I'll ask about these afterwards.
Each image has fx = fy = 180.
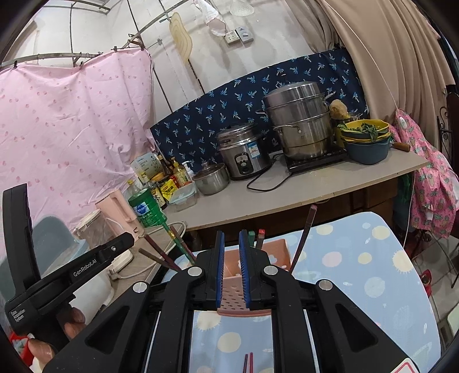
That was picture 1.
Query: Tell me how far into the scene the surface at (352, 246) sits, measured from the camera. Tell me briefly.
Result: The camera depth at the surface at (352, 246) is 33.6 centimetres.
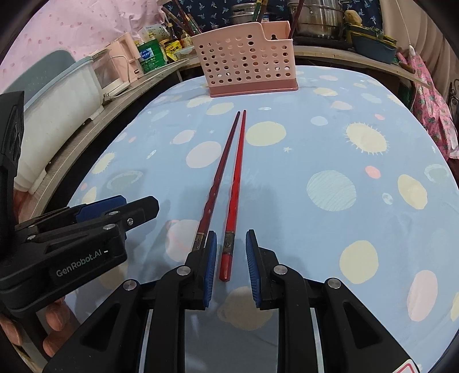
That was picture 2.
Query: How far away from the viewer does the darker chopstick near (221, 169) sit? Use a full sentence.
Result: Relative to the camera, the darker chopstick near (221, 169) sits at a depth of 19.0 centimetres.
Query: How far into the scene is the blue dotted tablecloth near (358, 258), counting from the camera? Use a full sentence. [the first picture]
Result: The estimated depth of the blue dotted tablecloth near (358, 258) from the camera is 29.7 centimetres.
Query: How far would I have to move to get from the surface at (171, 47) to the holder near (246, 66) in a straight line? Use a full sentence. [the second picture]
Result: The segment joining the surface at (171, 47) and the holder near (246, 66) has a length of 86.3 centimetres.
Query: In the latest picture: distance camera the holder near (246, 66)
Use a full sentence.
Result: The camera sees the holder near (246, 66) at a depth of 26.8 centimetres.
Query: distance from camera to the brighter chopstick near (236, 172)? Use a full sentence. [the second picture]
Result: Looking through the camera, the brighter chopstick near (236, 172) is about 18.2 centimetres away.
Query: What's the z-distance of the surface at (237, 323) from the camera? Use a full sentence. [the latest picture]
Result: The distance between the lens and the surface at (237, 323) is 10.0 centimetres.
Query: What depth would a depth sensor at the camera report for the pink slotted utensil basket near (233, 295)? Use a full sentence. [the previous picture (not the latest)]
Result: Measured from the camera, the pink slotted utensil basket near (233, 295) is 27.4 centimetres away.
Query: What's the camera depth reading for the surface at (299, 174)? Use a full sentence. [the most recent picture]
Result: Seen from the camera, the surface at (299, 174) lies at a depth of 16.4 centimetres.
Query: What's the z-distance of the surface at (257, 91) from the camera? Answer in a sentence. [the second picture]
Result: The camera's distance to the surface at (257, 91) comes out to 30.1 centimetres.
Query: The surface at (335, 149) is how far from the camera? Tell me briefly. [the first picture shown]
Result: The surface at (335, 149) is at a depth of 68.2 centimetres.
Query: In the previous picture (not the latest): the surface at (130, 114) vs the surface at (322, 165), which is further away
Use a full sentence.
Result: Comparing the surface at (130, 114) with the surface at (322, 165), the object at greater depth is the surface at (130, 114).
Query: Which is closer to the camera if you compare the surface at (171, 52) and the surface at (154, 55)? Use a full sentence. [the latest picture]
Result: Between the surface at (171, 52) and the surface at (154, 55), the one closer to the camera is the surface at (154, 55).
